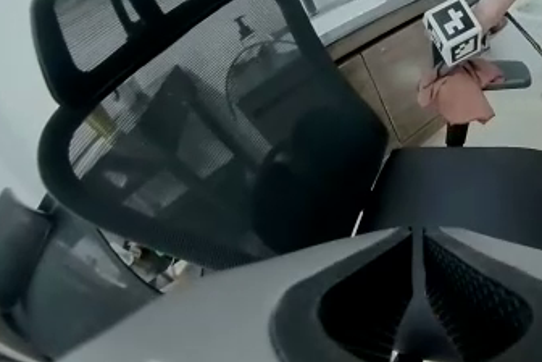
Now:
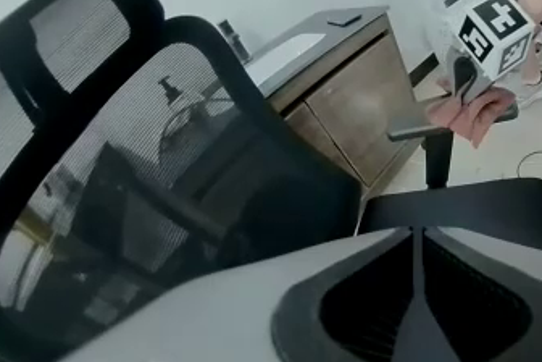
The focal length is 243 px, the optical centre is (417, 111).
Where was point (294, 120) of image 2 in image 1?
[347, 69]
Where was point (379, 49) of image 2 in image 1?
hidden
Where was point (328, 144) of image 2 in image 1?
[372, 96]
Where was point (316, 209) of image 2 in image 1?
[354, 138]
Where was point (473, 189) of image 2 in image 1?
[487, 156]
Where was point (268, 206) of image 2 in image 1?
[317, 124]
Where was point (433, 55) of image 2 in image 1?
hidden
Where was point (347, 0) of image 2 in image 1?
out of view
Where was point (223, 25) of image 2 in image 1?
out of view
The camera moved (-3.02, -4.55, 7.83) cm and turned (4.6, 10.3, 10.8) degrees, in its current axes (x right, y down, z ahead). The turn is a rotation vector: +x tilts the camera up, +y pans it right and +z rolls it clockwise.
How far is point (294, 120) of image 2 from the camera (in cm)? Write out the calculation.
Match in image 1: (347, 69)
Lens distortion: too large to triangulate
Depth by eye ≈ 62.4 cm
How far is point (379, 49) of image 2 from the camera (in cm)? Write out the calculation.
Match in image 1: hidden, so can't triangulate
Depth by eye ≈ 78.6 cm
